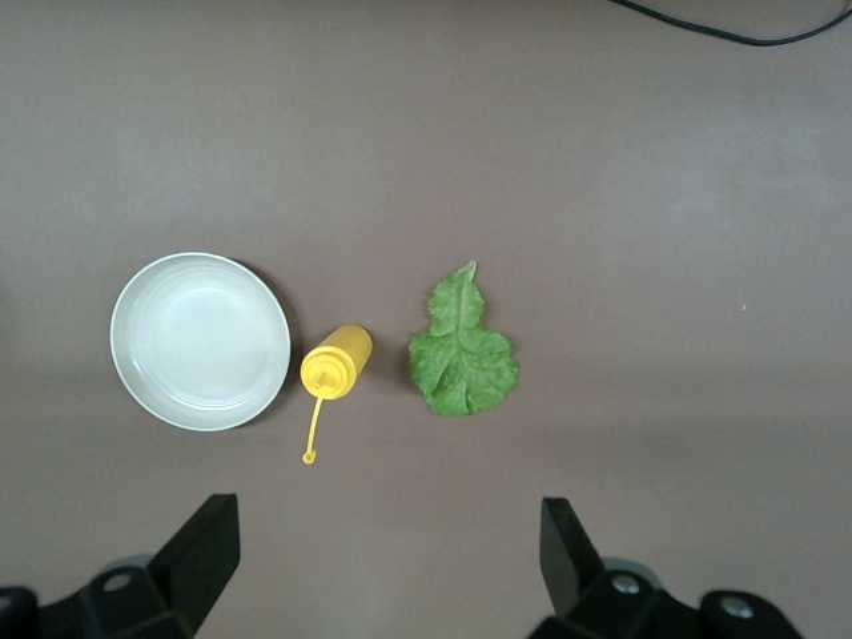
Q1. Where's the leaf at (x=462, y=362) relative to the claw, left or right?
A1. right

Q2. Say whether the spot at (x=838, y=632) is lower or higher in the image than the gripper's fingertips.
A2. lower

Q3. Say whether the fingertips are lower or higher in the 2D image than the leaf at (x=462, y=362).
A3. lower

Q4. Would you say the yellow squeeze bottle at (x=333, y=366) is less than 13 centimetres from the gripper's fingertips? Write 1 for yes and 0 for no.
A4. 0

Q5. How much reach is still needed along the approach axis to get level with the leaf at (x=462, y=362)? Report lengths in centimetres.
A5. 40.0 centimetres

